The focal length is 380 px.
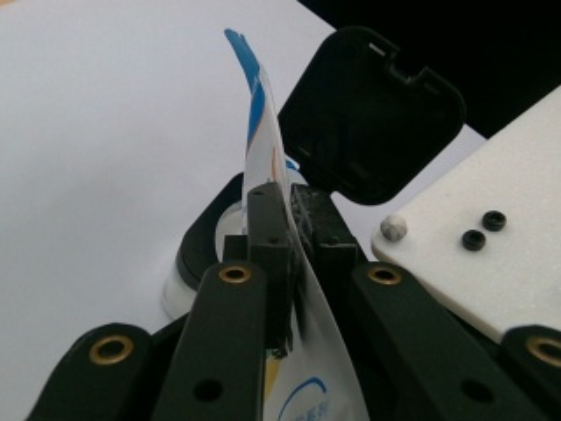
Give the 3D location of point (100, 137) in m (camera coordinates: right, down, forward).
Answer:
(-0.134, -0.054, 0.272)

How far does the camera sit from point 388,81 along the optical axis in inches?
6.89

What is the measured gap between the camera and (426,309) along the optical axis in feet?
0.214

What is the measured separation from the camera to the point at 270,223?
9.2 centimetres

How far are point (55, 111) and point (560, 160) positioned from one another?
0.297 m

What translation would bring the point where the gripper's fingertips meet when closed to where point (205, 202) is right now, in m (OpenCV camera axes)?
(-0.056, -0.008, 0.169)

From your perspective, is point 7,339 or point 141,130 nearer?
point 7,339

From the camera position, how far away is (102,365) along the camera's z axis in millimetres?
53

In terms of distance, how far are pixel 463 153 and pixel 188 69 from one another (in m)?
0.308

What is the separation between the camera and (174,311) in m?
0.222

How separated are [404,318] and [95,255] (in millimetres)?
215

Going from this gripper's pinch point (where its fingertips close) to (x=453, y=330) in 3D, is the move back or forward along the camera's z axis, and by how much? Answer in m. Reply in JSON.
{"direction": "back", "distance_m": 0.051}

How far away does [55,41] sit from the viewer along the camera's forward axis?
300 mm

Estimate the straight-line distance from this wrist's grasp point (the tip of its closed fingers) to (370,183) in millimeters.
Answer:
101

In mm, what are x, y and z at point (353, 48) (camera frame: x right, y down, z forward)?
(32, -72, 173)

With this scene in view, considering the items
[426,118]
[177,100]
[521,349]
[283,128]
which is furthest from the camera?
[177,100]

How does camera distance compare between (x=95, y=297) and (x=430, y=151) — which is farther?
(x=95, y=297)

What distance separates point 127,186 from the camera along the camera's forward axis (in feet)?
0.856

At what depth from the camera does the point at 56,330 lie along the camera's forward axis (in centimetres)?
20.1

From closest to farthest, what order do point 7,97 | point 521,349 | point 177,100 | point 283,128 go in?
1. point 521,349
2. point 283,128
3. point 7,97
4. point 177,100

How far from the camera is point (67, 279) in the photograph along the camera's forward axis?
21.6 cm

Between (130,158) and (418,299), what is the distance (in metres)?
0.251

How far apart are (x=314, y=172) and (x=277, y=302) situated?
13.1 cm

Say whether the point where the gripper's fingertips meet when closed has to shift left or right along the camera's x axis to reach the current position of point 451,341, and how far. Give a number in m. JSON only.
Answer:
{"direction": "right", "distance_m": 0.025}

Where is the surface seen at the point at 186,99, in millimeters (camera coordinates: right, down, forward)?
(-82, -96, 323)

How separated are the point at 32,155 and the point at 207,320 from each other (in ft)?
0.816

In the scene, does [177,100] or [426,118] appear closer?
[426,118]
